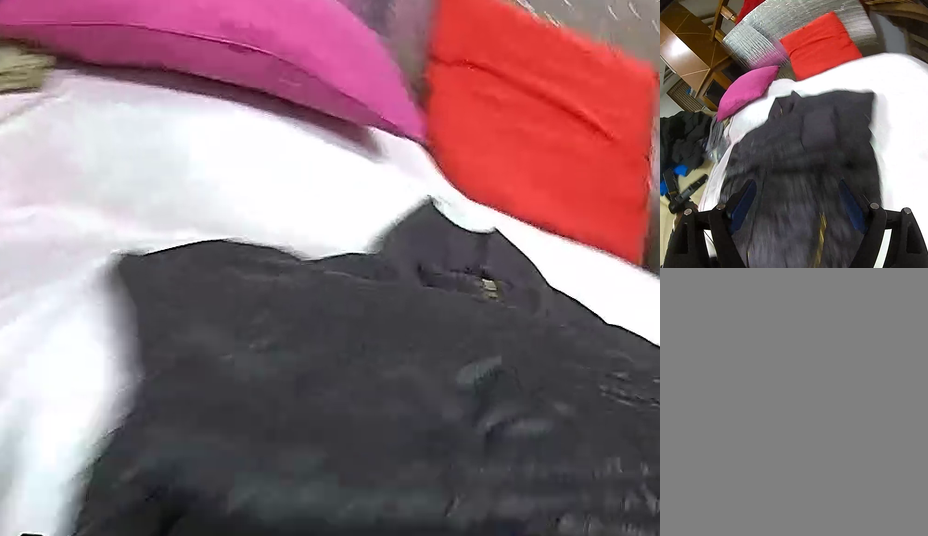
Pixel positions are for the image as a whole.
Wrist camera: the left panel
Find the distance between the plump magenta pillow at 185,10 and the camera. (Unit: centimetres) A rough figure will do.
Approximately 43 cm.
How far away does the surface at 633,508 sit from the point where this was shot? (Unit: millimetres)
Maybe 273 mm.
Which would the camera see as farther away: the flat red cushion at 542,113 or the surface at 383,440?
Looks like the flat red cushion at 542,113.
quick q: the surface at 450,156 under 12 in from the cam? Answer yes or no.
No
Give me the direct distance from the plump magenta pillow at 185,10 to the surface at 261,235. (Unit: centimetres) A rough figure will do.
Roughly 21 cm.
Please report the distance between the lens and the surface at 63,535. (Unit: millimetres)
It's about 198 mm away.
